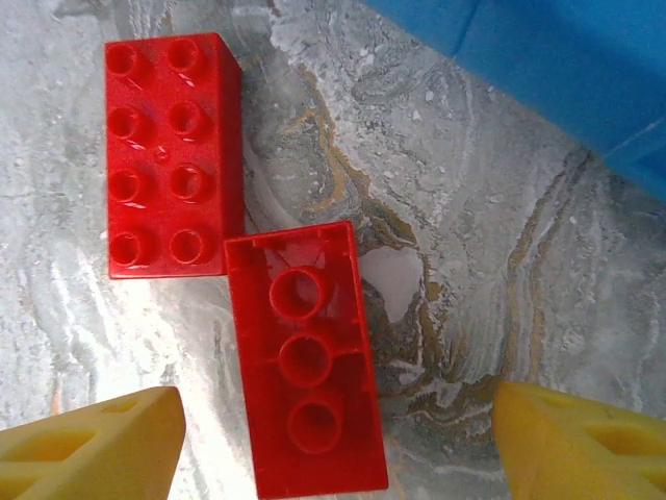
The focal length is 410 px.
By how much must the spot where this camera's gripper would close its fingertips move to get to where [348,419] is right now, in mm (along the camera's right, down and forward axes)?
(2, 6, 6)

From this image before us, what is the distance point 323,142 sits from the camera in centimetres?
12.1

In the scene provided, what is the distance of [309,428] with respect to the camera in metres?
0.099

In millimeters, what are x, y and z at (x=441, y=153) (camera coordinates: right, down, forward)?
(31, -28, 118)

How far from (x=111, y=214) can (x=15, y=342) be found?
2.42 inches

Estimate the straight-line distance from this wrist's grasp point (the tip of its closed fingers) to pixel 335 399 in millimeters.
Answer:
5

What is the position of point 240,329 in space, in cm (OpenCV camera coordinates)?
(-2.3, 2.0, 10.1)

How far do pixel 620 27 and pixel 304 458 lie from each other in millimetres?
106

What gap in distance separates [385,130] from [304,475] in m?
0.095

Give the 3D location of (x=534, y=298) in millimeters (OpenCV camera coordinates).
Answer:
(57, 14, 115)

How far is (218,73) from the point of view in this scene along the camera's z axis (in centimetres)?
10.5

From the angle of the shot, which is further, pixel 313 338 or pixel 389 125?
pixel 389 125

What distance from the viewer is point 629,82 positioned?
6.8 centimetres

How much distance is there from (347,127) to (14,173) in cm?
10.7

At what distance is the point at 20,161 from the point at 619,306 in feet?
0.612

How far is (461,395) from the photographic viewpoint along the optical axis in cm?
11.5

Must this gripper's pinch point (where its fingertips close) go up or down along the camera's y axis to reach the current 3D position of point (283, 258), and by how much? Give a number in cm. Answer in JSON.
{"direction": "up", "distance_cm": 3.3}

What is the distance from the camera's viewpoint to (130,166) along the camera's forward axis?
10.6 cm

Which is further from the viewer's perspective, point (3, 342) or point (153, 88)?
point (3, 342)

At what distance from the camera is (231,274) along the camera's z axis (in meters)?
0.100

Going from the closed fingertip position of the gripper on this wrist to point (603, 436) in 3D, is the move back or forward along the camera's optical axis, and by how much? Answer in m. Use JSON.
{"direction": "back", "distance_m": 0.022}

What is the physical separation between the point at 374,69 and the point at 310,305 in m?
0.072

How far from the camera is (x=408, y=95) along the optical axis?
119mm

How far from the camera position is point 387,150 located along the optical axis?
11.9 cm

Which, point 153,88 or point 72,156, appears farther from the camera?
point 72,156
